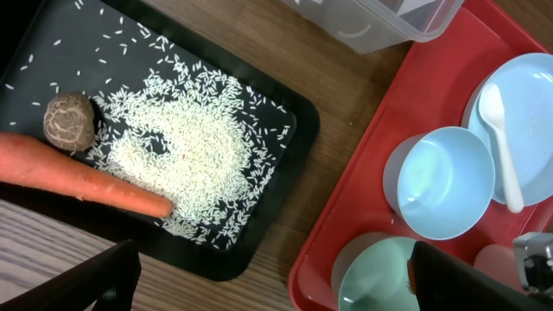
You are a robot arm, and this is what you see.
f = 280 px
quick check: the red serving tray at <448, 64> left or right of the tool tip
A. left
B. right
B
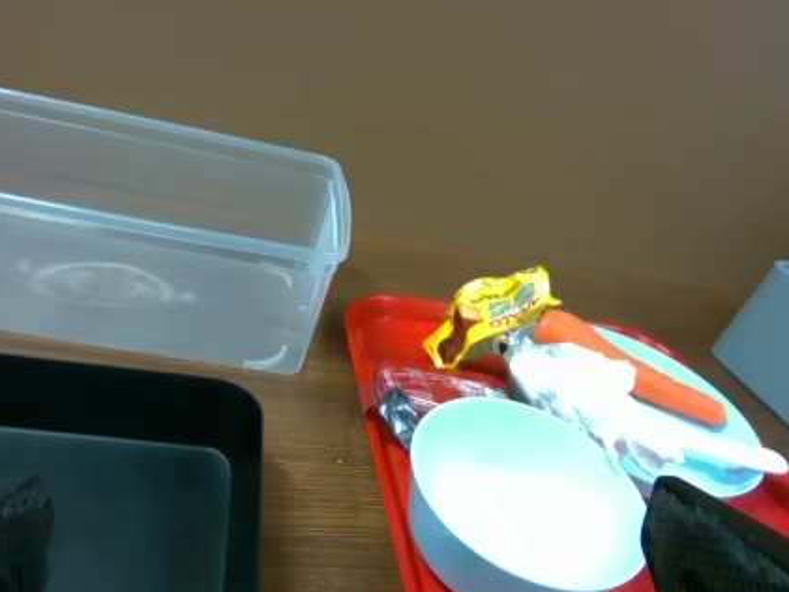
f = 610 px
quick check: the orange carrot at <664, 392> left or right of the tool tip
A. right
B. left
A
